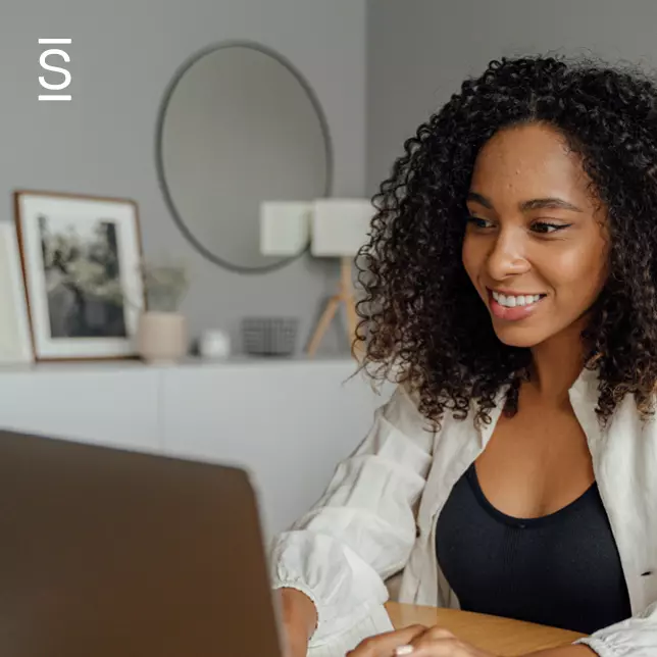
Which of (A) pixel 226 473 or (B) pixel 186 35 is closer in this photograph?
(A) pixel 226 473

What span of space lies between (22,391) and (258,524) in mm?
2487

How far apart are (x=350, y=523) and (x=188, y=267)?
2.21m

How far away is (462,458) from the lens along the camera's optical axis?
4.79 ft

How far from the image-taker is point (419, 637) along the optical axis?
3.39 feet

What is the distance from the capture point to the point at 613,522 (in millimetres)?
1267

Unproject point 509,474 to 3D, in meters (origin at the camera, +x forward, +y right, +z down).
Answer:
(1.42, 0.27, 0.22)

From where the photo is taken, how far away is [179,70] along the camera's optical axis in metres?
3.59

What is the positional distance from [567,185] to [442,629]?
1.94 feet

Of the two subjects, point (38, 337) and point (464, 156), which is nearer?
point (464, 156)

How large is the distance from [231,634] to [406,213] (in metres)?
1.13

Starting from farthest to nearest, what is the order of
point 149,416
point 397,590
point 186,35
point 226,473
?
1. point 186,35
2. point 149,416
3. point 397,590
4. point 226,473

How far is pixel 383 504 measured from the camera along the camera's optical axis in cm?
146

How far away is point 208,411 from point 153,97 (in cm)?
122

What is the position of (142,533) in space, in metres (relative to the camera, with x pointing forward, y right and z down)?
(0.51, -0.10, 0.11)

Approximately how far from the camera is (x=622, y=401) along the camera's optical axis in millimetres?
1338

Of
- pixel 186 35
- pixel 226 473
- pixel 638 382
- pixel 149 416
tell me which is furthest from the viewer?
pixel 186 35

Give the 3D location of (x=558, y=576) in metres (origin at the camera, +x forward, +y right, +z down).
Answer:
(1.30, 0.31, 0.34)

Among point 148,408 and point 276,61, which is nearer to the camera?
point 148,408

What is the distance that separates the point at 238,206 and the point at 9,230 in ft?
3.19

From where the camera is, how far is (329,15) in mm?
4043

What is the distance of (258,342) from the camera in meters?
3.70

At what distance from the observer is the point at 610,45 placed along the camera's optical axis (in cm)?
303
